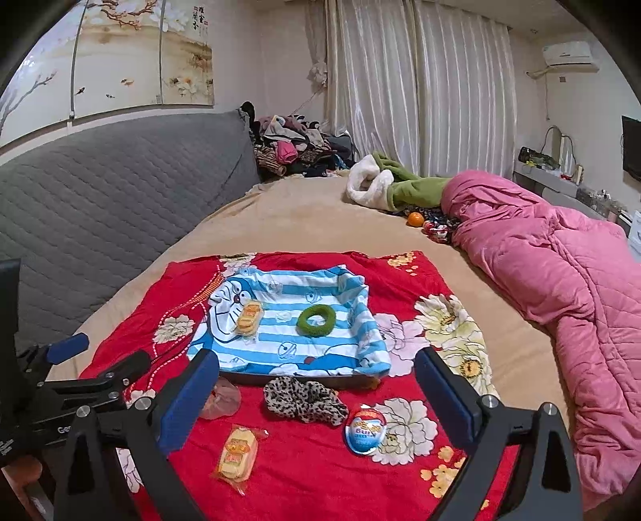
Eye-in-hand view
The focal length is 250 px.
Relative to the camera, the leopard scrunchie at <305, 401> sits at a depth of 33 cm.
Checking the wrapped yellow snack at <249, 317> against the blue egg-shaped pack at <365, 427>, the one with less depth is the blue egg-shaped pack.
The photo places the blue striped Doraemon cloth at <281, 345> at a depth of 44 cm.
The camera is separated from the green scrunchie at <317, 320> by 49 cm.
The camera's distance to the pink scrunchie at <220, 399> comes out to 32 cm.
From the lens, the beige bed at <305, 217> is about 99 cm away.
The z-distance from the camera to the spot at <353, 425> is 28 cm.
